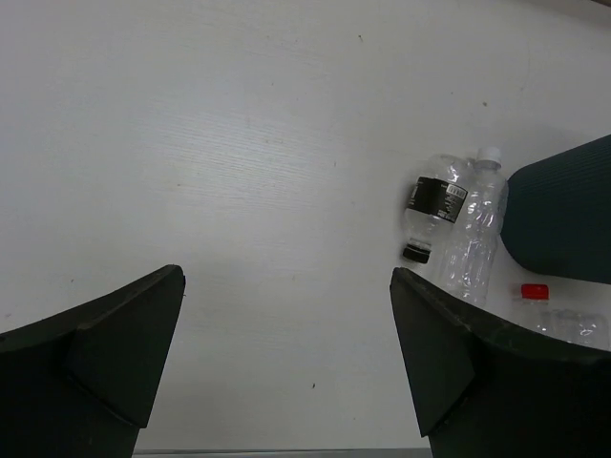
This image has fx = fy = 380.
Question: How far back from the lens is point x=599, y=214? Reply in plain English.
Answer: Estimated at 36.8 centimeters.

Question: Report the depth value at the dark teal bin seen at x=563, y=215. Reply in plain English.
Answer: It's 40.7 centimeters away.

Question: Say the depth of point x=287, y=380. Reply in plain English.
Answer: The camera is 44.4 centimeters from point x=287, y=380.

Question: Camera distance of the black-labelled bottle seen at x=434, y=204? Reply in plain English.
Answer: Somewhere near 44.0 centimeters.

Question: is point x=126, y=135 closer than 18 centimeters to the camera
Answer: No.

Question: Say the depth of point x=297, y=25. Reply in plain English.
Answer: Around 47.0 centimeters.

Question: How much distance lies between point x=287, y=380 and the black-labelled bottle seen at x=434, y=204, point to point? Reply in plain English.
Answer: roughly 27.1 centimeters

